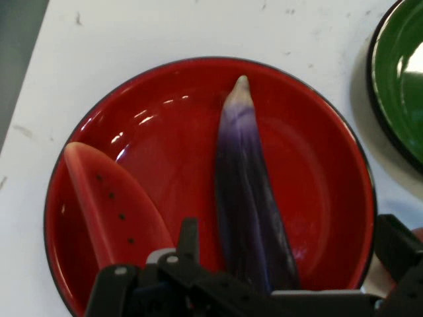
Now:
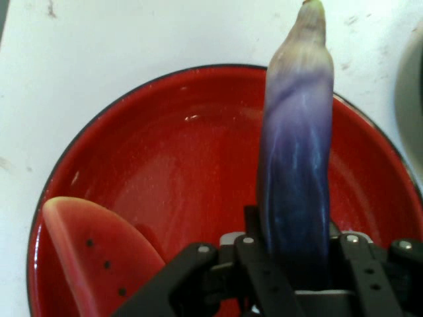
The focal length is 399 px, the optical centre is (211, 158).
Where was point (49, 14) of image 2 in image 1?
[77, 22]
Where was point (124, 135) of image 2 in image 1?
[131, 111]
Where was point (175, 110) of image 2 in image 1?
[173, 94]
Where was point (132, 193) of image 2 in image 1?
[134, 160]
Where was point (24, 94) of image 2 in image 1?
[51, 82]
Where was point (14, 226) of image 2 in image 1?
[36, 185]
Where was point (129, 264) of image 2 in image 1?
[129, 200]
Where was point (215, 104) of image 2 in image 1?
[205, 90]
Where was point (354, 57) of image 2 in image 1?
[319, 58]
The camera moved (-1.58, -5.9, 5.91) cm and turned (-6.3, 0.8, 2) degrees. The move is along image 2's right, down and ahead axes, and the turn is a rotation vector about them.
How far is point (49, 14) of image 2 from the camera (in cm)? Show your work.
Match in image 1: (77, 22)
Lens distortion: small
Corrected for the turn = (77, 22) rotated by (6.3, -0.8, -2) degrees = (59, -25)
Shift in y = -25 - 14 = -39 px
Pixels from centre = -25 - 158 = -183 px
Depth = (focal length · move down - pixels from centre · move ahead) / shift = (399 · (-5.9) - (-183) · 5.91) / (-39) = (-2354.1 - (-1081.53)) / (-39) = -1272.57 / (-39) = 32.6 cm
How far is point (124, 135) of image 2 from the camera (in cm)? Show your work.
Match in image 1: (131, 111)
Lens distortion: small
Corrected for the turn = (131, 111) rotated by (6.3, -0.8, -2) degrees = (121, 69)
Shift in y = 69 - 135 = -66 px
Pixels from centre = 69 - 158 = -89 px
Depth = (focal length · move down - pixels from centre · move ahead) / shift = (399 · (-5.9) - (-89) · 5.91) / (-66) = (-2354.1 - (-525.99)) / (-66) = -1828.11 / (-66) = 27.7 cm
